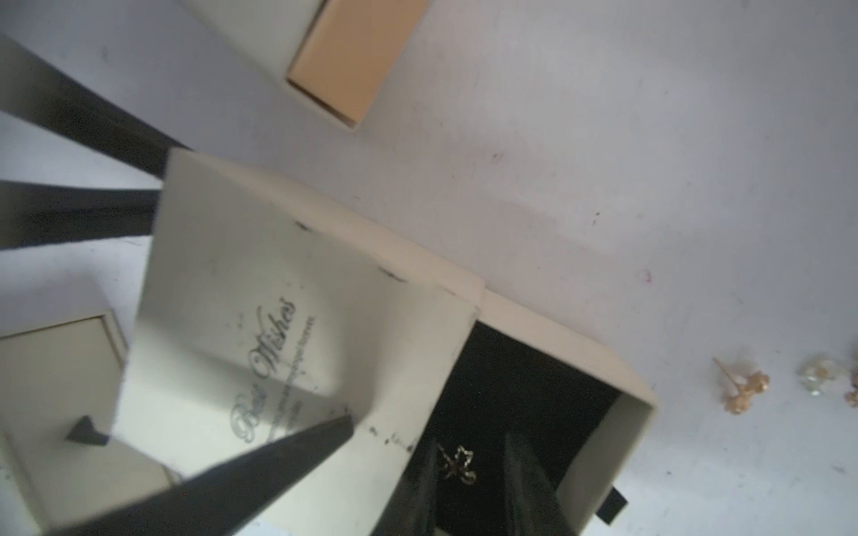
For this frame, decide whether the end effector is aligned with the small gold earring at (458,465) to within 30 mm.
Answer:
Yes
